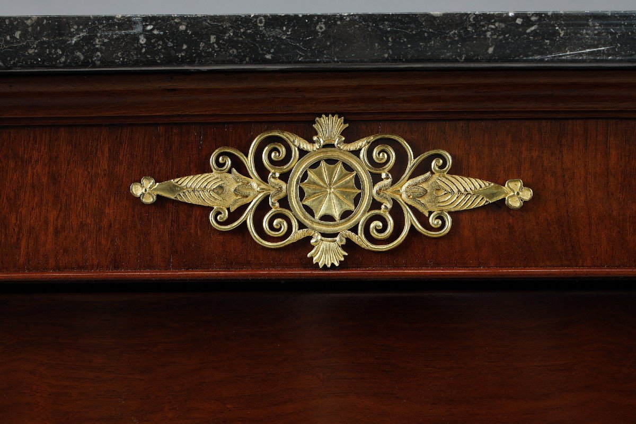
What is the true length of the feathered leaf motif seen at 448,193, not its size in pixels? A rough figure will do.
Roughly 49 millimeters at its longest.
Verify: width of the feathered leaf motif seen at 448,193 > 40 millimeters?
No.
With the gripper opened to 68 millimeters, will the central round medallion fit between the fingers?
Yes.
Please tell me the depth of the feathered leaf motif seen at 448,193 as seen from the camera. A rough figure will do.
I'd estimate 334 millimeters.
